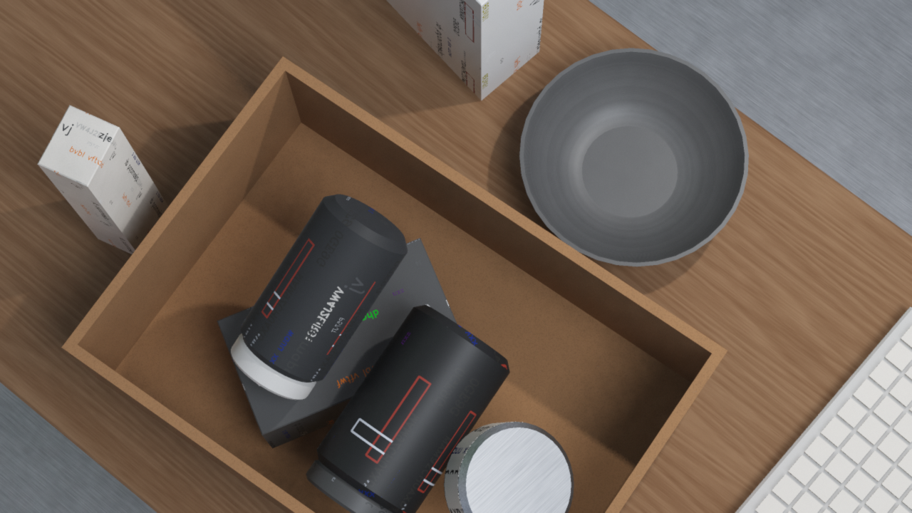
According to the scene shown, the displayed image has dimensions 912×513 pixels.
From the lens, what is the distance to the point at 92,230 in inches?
53.29

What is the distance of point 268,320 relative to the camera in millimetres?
1215

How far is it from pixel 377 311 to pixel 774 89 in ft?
3.778

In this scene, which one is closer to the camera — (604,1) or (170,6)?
(170,6)

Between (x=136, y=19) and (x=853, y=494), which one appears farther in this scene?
(x=136, y=19)

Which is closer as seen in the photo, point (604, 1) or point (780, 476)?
point (780, 476)

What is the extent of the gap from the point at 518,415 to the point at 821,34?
1.154 metres

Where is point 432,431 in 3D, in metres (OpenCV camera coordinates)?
(-0.016, 0.118, 1.203)

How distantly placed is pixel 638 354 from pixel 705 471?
100 millimetres

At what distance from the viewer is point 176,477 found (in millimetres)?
1334

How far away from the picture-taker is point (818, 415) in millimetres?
1327

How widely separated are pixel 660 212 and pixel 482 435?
271 mm

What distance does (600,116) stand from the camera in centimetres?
139.3

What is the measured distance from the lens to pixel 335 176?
138.7cm

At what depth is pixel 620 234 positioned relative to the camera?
1.367 meters

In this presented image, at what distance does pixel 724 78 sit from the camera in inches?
91.18

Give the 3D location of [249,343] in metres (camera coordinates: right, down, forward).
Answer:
(-0.141, 0.060, 1.221)
